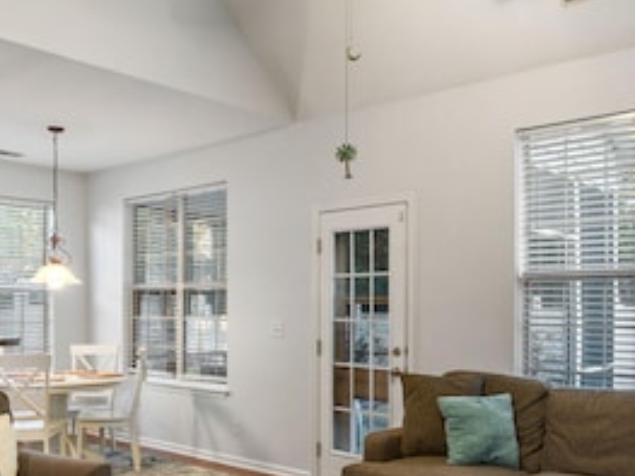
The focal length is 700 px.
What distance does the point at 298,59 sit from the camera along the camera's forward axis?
4.98m

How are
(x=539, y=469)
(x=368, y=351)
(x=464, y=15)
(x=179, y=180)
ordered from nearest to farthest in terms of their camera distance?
(x=539, y=469) < (x=464, y=15) < (x=368, y=351) < (x=179, y=180)

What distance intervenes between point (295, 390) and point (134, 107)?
7.64 feet

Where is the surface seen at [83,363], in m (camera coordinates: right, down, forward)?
(-2.10, 1.17, 6.41)

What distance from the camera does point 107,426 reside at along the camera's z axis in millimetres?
5516

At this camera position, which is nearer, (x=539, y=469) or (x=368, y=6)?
(x=539, y=469)

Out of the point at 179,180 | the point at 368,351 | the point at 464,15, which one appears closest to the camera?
the point at 464,15

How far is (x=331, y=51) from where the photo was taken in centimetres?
478

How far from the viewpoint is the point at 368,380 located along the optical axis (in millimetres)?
4853

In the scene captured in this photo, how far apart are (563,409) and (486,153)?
1667mm

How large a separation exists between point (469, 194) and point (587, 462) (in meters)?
1.81

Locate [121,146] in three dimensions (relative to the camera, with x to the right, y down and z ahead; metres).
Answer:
(-1.66, -0.75, 6.28)

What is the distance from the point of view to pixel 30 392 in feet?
16.9

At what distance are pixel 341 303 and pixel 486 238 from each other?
1270mm

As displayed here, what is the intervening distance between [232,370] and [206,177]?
169 centimetres

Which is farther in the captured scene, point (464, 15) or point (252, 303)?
point (252, 303)

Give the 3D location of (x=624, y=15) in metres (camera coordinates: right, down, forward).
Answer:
(1.61, -1.14, 3.71)

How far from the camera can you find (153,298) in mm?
6890

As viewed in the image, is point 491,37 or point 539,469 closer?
point 539,469

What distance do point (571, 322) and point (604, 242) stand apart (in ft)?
1.63

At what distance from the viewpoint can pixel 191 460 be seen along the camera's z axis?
590 cm

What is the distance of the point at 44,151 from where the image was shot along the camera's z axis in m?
6.54

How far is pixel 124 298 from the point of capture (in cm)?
708
